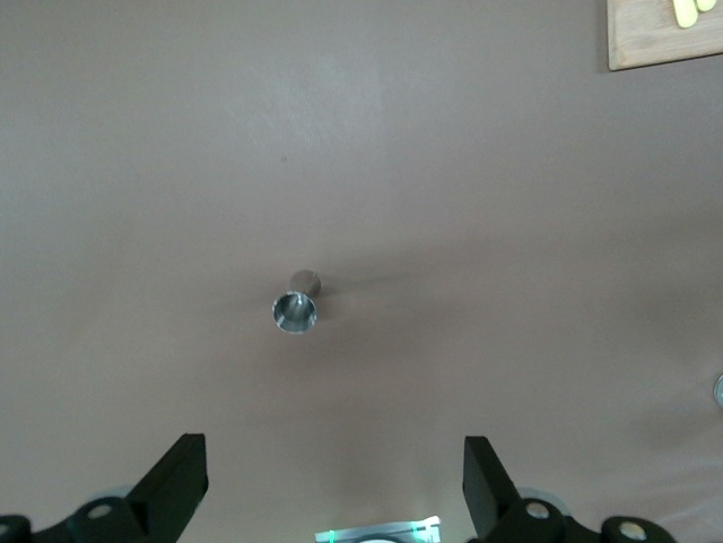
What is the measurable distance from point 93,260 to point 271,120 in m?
0.30

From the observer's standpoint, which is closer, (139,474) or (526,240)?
(526,240)

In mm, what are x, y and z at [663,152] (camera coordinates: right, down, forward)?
(382, -159, 556)

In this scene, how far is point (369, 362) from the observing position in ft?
2.03

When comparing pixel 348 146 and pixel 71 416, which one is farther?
pixel 71 416

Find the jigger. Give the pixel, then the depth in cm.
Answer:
[297,309], 49.0 cm

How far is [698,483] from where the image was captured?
2.255 ft

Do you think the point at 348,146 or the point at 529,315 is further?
the point at 529,315

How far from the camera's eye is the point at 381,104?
0.53 m

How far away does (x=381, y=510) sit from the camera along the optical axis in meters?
0.68

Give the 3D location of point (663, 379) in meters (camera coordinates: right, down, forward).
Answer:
(0.440, 0.152, 0.640)

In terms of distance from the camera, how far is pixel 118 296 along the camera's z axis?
1.907ft

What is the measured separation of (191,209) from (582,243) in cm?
51.4

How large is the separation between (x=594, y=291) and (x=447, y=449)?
31.3 centimetres

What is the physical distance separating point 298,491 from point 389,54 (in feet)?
2.05

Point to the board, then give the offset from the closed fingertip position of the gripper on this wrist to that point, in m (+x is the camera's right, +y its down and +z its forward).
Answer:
(664, 35), offset (0.358, -0.342, 0.341)

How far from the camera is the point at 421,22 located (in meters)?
0.51

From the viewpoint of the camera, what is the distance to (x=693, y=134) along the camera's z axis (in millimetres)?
551

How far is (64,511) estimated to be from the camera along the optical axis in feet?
2.18
